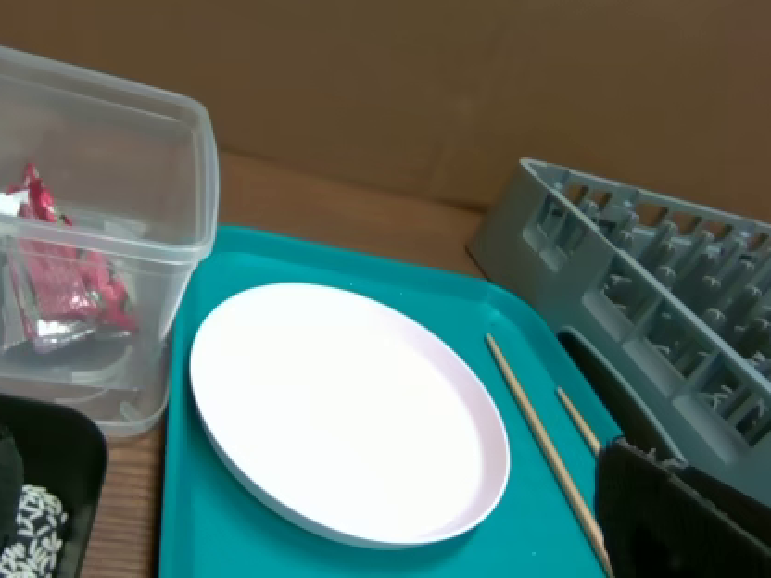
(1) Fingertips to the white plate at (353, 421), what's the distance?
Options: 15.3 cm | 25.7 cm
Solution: 25.7 cm
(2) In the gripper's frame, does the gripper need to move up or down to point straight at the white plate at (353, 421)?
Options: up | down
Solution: down
